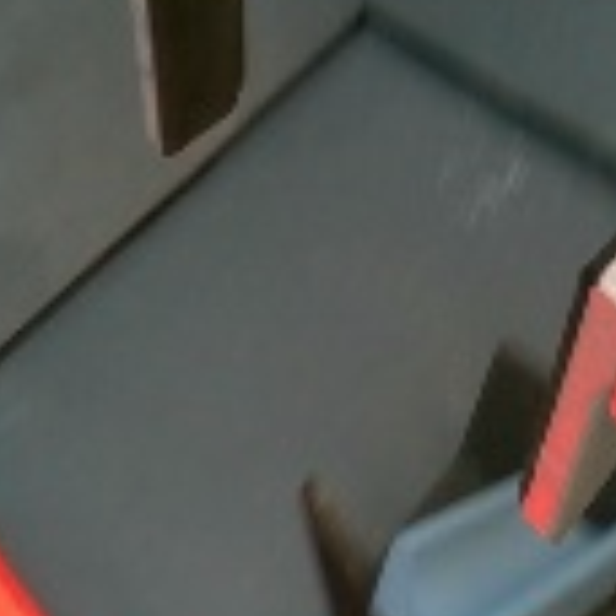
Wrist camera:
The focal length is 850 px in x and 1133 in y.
Operator: How far is the surface at x=305, y=391 to the surface at x=67, y=51?
Robot: about 188 millimetres
Operator: Work out how far the surface at x=580, y=121 is from the camera's viewpoint.
Robot: about 433 millimetres
Operator: Camera distance of the surface at x=575, y=559?
Robot: about 273 millimetres
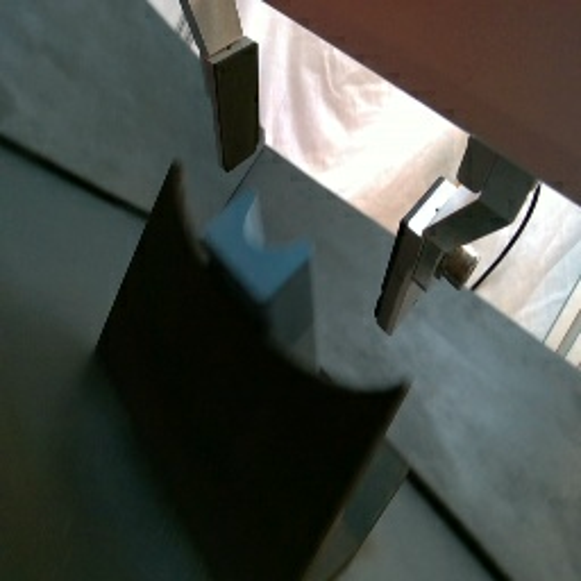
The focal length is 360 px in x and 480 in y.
Operator: How far is the surface at x=205, y=500 to the surface at x=318, y=187?
Robot: about 455 millimetres
Operator: Work out how far the surface at x=128, y=80 is from the camera's viewpoint.
Robot: about 383 millimetres
Operator: Camera distance of the surface at x=205, y=500?
Robot: about 119 millimetres
